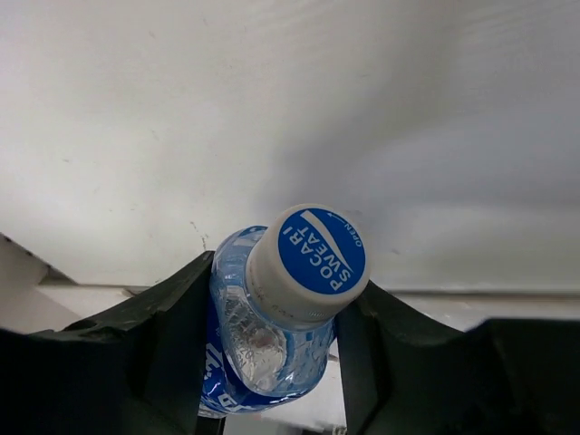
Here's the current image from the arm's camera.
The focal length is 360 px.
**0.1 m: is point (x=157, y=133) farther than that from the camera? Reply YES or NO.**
YES

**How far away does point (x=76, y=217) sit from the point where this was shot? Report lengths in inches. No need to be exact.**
12 in

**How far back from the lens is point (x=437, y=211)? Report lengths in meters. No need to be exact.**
0.17 m

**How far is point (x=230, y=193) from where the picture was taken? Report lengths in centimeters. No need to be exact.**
21 cm

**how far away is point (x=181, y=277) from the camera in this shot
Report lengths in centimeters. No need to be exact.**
11 cm

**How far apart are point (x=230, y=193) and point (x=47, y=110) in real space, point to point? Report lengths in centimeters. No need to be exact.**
11 cm

